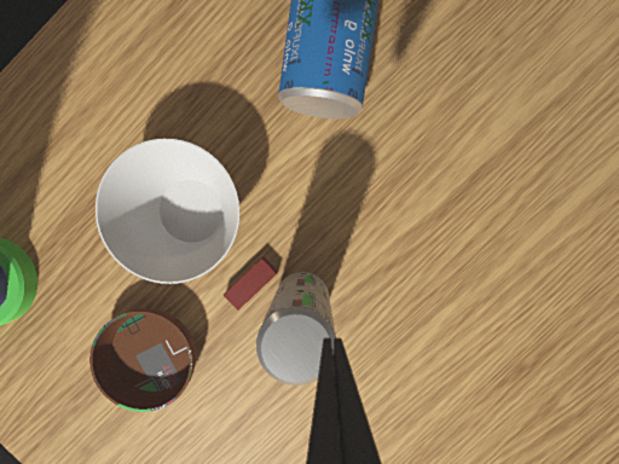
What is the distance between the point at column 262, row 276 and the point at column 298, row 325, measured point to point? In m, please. 0.126
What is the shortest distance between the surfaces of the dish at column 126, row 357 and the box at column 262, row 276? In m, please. 0.049
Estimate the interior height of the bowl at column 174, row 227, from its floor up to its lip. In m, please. 0.058
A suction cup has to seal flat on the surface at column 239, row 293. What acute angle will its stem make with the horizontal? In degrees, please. 90
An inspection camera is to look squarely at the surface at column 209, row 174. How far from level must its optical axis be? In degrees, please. 26
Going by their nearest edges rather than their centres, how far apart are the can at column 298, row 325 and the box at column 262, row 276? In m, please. 0.009
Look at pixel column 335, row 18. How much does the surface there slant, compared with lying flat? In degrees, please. 5
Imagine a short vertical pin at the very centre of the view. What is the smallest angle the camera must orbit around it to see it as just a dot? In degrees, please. 4
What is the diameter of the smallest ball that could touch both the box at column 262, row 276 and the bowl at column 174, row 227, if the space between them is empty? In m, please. 0.039
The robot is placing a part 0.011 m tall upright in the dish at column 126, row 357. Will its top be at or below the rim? yes
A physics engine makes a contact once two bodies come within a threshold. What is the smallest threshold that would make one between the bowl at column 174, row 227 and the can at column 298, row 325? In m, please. 0.054
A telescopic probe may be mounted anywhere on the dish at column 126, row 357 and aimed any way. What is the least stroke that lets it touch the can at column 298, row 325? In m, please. 0.087
